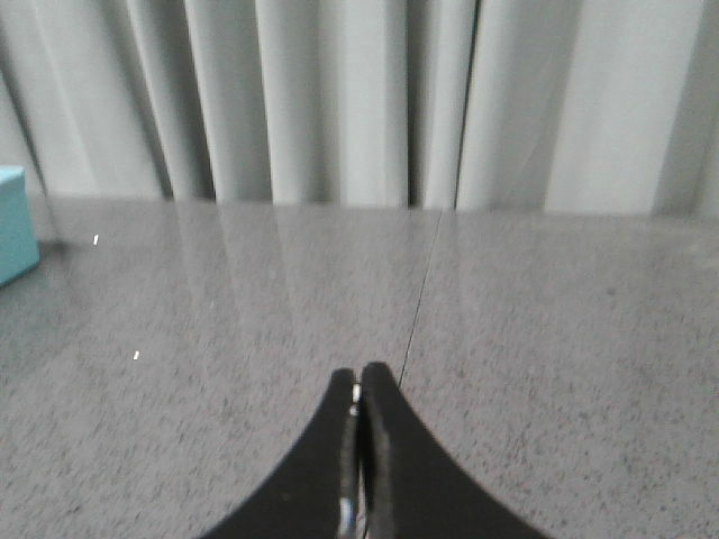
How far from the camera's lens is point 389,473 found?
0.075 m

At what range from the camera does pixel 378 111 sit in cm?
66.3

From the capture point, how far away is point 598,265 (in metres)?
0.544

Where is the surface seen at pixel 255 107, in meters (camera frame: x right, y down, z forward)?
(-0.135, -0.200, 0.744)

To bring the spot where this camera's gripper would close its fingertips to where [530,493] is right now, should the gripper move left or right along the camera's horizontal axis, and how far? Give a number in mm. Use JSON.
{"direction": "right", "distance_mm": 94}

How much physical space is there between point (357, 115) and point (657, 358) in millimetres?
425

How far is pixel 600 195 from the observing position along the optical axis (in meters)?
0.669

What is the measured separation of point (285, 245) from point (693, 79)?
467mm

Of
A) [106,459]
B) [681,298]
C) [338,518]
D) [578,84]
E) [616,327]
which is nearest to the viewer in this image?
[338,518]

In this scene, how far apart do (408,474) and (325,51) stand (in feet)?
2.175

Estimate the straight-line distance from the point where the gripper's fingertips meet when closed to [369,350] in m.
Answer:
0.322

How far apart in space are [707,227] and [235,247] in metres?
0.518

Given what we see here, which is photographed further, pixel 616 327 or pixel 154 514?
pixel 616 327

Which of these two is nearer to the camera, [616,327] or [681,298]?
[616,327]

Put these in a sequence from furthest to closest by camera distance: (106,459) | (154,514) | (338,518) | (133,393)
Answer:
(133,393), (106,459), (154,514), (338,518)

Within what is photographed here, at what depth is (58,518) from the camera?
0.310m

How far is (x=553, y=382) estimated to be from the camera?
15.40 inches

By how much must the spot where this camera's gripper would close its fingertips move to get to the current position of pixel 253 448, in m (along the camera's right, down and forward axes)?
(-0.068, 0.089, 0.233)

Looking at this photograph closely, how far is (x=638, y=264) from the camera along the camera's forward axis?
0.540 m

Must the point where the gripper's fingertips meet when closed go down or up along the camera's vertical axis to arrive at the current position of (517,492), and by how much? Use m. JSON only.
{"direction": "down", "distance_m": 0.099}

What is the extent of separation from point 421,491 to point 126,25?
78.1 centimetres

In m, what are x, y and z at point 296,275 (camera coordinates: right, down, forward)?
(-0.060, 0.019, 0.556)

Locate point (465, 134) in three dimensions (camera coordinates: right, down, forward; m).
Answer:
(0.130, -0.145, 0.658)

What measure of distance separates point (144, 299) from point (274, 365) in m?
0.176

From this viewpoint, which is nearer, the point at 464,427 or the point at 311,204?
the point at 464,427

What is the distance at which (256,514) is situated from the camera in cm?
6.5

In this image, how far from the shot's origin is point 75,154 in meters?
0.789
